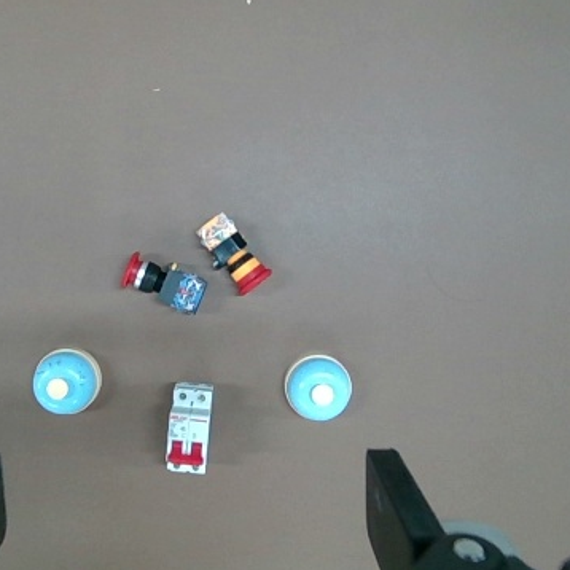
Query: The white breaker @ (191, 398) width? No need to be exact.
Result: roughly 4 cm
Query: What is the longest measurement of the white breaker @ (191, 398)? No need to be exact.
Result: roughly 8 cm
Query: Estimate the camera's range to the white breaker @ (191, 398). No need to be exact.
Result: roughly 57 cm
